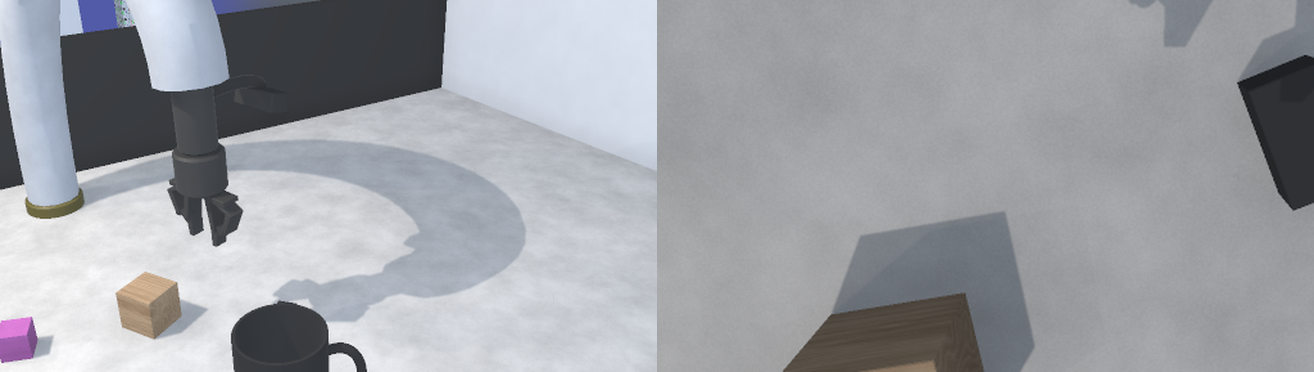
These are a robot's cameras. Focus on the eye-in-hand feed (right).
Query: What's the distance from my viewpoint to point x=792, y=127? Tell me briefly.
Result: Point x=792, y=127 sits about 26.9 centimetres away.
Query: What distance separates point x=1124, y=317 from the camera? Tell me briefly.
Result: Around 26.8 centimetres.
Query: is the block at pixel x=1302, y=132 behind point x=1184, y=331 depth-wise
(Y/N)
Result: N
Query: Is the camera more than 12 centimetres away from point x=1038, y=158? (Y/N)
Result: Y
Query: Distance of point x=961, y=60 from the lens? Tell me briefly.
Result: The camera is 25.3 centimetres from point x=961, y=60.
